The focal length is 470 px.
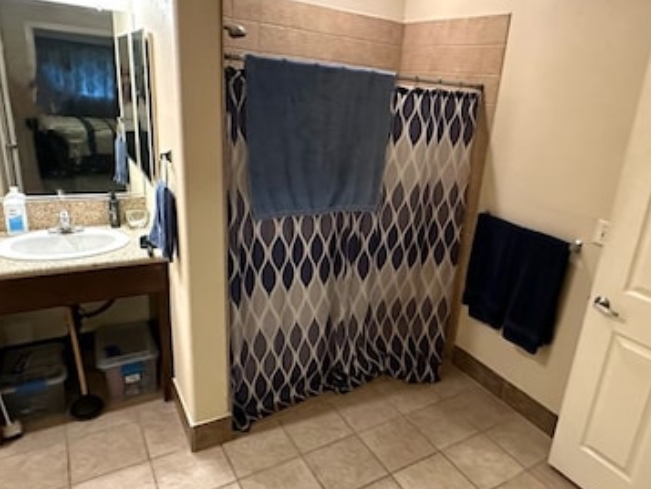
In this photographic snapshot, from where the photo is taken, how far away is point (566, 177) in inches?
78.7

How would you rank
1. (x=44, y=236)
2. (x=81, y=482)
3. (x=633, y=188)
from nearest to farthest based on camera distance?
(x=633, y=188) < (x=81, y=482) < (x=44, y=236)

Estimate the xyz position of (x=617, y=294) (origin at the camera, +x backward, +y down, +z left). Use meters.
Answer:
(-1.67, 0.19, -1.13)

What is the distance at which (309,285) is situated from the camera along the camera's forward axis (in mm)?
2221

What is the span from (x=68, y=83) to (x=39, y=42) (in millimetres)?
180

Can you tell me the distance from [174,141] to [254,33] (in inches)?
37.9

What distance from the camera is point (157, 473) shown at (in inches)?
79.5

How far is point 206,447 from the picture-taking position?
214 cm

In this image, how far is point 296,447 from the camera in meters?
2.15

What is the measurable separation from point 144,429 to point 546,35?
2.57 m

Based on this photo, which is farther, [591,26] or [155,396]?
[155,396]

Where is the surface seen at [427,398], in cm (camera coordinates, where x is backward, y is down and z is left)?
(-249, 84, -58)

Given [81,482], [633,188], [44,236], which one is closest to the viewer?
[633,188]

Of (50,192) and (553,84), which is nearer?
(553,84)

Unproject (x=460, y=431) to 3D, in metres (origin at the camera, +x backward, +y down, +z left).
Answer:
(-2.25, 0.93, -0.69)

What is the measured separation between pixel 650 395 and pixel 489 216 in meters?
1.10

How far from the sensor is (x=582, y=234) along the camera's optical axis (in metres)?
1.96

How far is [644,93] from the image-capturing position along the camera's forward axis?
1.52m

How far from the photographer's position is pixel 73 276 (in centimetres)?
204

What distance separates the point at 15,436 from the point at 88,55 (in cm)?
171

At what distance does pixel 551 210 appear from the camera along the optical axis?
208 centimetres

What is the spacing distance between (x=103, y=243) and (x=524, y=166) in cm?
205

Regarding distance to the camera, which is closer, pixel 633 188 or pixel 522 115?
pixel 633 188
